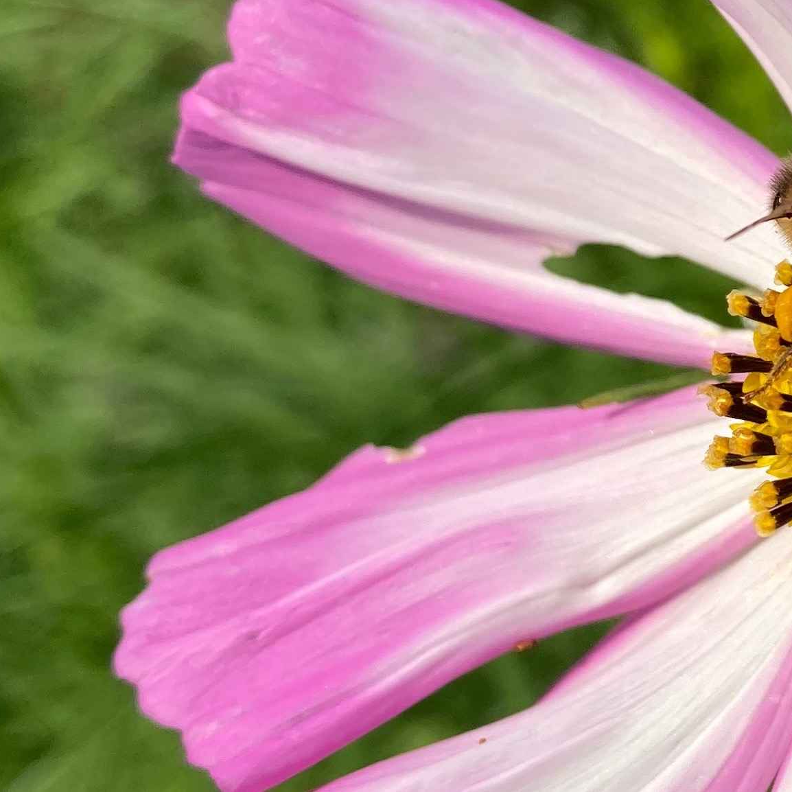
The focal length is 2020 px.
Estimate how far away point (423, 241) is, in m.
0.098
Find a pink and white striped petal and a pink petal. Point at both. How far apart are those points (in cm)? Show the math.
Pink and white striped petal: at (470, 136), depth ~ 9.6 cm
Pink petal: at (421, 572), depth ~ 9.4 cm
Gap across the image ~ 2.1 cm
Depth gap = 9.6 - 9.4 = 0.2 cm
Straight-line distance = sqrt(gap across the image**2 + depth gap**2) = sqrt(2.1**2 + 0.2**2) = 2.1 cm
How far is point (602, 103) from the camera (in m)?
0.095
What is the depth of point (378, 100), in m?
0.096
